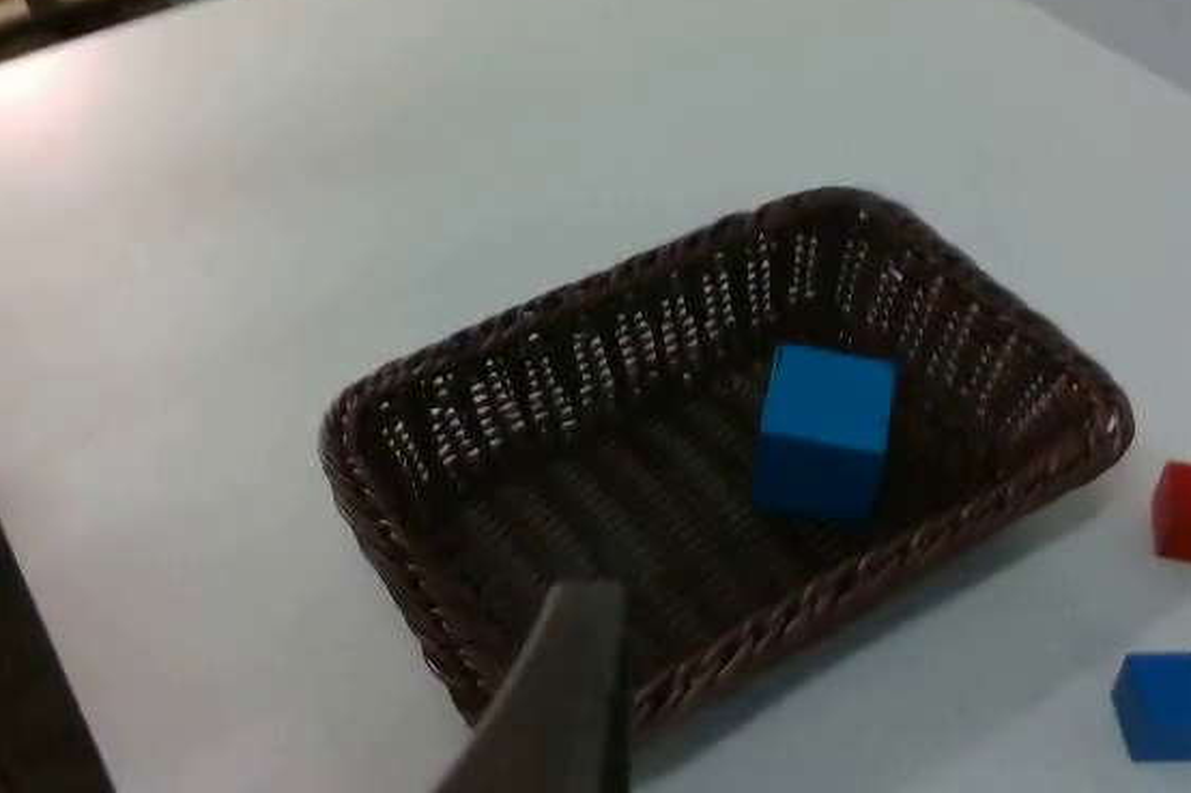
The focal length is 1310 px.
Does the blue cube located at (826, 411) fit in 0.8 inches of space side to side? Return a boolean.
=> false
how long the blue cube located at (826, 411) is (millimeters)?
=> Best guess, 70 millimeters.
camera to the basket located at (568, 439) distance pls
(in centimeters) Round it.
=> 59 centimeters.
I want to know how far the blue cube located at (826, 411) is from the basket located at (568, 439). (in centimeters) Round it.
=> Approximately 12 centimeters.
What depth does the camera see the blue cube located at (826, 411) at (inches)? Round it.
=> 21 inches, roughly.
